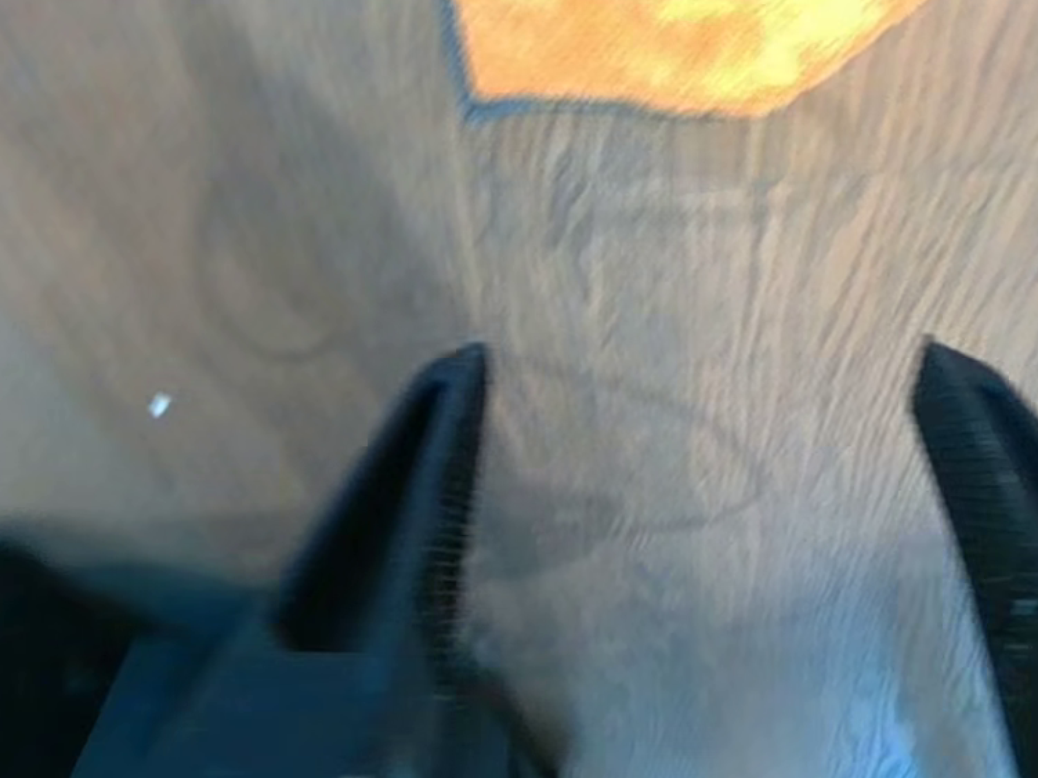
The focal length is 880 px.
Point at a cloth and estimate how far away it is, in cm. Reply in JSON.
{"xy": [704, 11], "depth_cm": 24.7}
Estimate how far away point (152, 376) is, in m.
0.355
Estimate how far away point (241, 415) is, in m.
0.378
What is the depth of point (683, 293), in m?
0.345
